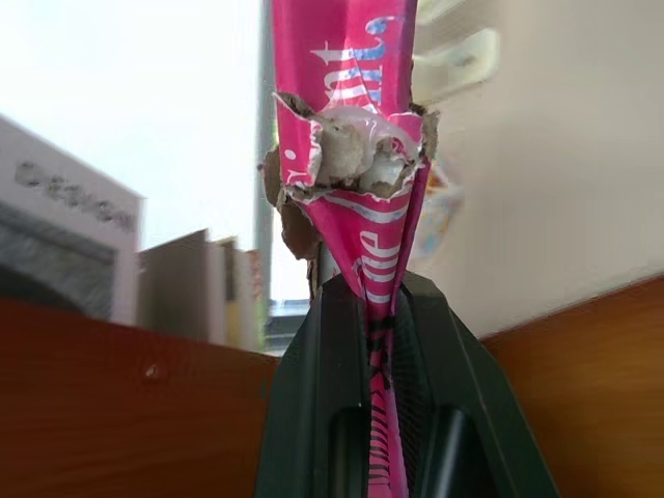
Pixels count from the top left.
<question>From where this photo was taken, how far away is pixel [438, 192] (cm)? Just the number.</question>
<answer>39.0</answer>
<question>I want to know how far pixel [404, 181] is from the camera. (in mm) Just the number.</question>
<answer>66</answer>
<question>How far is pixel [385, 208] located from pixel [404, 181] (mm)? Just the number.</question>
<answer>5</answer>
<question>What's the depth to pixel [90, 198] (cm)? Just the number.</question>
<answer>19.1</answer>
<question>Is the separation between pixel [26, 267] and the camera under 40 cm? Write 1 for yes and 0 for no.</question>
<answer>1</answer>
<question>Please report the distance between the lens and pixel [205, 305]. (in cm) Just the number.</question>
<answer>26.8</answer>
